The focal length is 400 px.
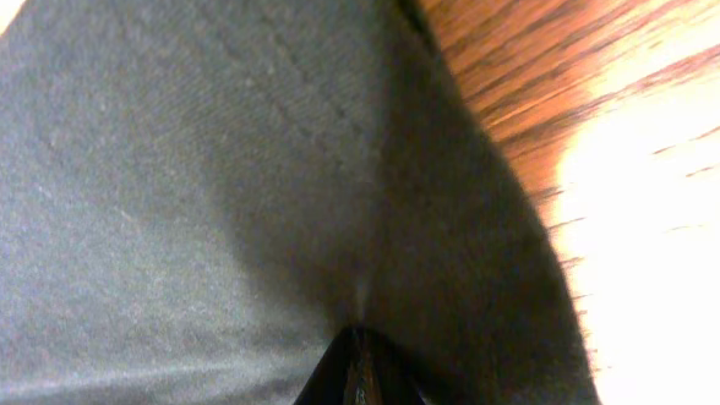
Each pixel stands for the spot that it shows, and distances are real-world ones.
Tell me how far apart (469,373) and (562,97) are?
0.065 m

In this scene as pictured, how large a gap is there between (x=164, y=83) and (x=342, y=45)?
3.4 cm

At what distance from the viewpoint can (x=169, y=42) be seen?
0.066m

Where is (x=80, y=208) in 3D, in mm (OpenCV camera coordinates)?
(-65, 1, 92)

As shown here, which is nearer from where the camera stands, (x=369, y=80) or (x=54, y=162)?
(x=369, y=80)

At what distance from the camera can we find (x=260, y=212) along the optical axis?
82 millimetres

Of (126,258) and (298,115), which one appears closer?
(298,115)

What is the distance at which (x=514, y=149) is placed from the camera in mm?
67

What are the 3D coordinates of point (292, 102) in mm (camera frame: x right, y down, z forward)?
(-12, -17, 68)

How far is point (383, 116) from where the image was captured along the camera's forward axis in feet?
0.218

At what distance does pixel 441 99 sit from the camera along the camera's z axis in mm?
63

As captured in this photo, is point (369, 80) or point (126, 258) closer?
point (369, 80)

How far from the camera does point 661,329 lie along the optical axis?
0.080 metres

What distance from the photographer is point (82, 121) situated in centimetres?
7.9

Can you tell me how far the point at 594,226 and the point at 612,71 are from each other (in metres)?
0.028

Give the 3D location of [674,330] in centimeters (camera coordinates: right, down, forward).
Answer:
(6.3, 2.6, 7.9)

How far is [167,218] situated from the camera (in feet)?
0.289

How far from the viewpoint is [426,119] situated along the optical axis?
0.065 meters

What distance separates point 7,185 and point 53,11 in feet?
0.153

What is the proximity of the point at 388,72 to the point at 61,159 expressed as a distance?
74 millimetres

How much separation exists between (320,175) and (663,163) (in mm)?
57
